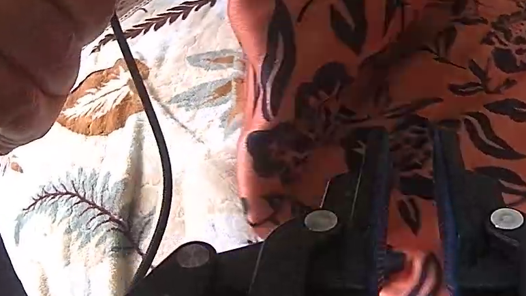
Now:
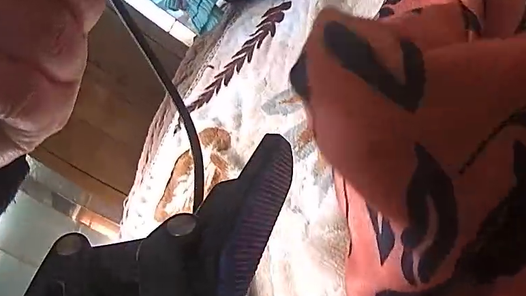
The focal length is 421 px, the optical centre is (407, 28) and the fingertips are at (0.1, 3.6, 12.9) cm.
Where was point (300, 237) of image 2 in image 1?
[199, 160]
